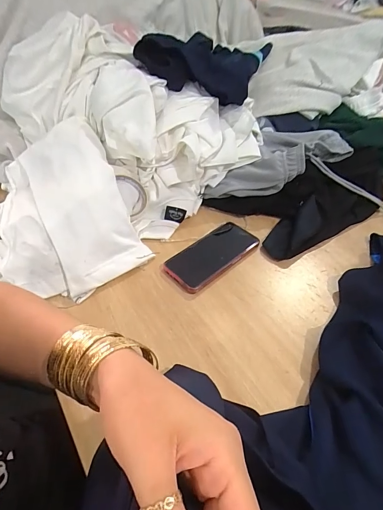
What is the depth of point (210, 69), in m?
0.652
